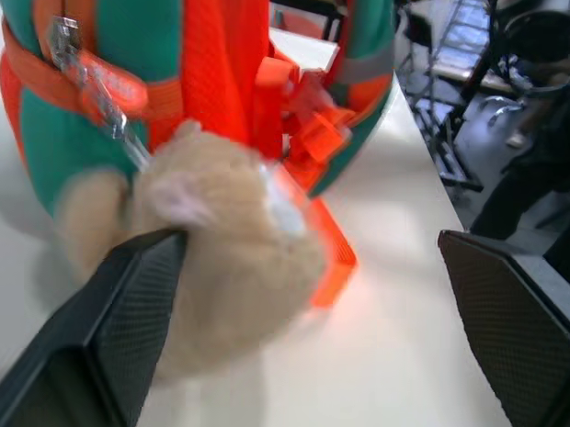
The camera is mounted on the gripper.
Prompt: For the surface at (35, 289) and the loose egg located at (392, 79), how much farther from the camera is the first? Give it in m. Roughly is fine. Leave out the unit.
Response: Loose egg not visible

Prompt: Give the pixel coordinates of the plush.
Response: (216, 272)

